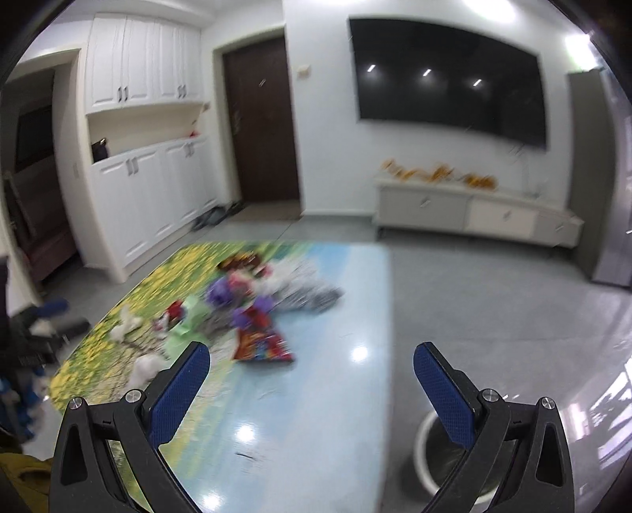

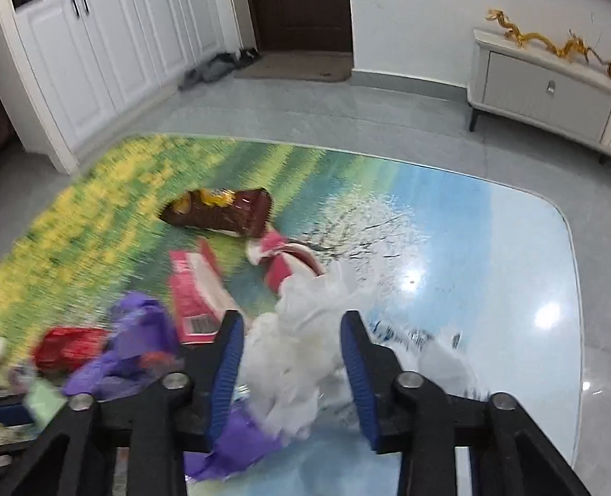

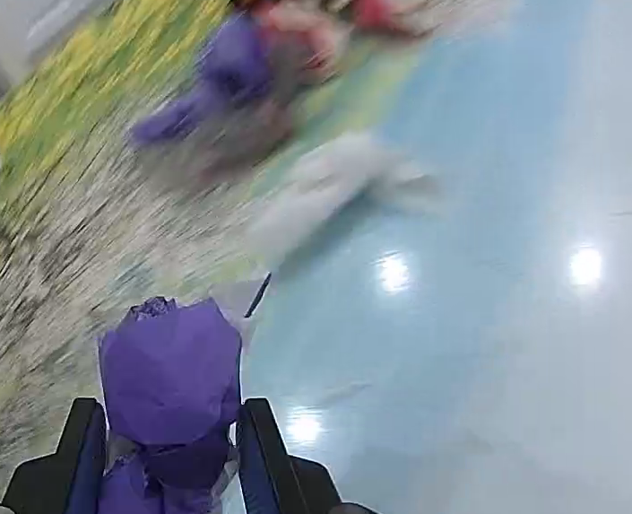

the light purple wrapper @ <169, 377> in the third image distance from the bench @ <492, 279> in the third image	0.14m
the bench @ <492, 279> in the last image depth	0.20m
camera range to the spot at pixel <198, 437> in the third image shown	0.09m
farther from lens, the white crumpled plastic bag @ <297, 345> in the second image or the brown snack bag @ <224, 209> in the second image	the brown snack bag
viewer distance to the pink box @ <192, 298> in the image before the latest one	0.19m
